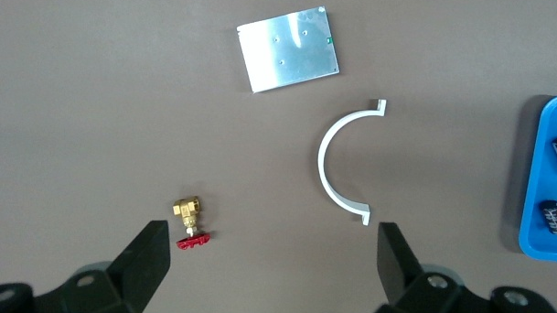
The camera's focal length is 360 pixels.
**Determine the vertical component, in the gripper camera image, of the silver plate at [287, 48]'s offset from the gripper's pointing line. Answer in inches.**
up by 4.5 inches

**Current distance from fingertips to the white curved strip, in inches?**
approximately 16.4 inches

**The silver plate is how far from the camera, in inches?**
approximately 20.2 inches

